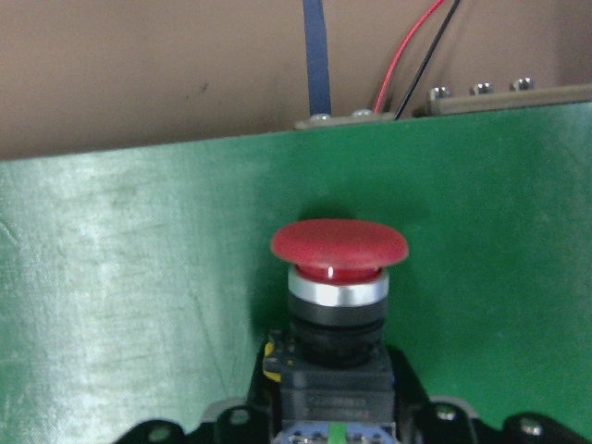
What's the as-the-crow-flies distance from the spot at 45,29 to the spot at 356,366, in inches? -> about 8 in
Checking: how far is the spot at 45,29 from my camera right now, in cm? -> about 21 cm
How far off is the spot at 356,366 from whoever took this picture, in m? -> about 0.12 m
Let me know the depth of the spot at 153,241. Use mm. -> about 148 mm
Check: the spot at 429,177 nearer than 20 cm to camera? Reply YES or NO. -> YES
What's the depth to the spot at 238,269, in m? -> about 0.15 m
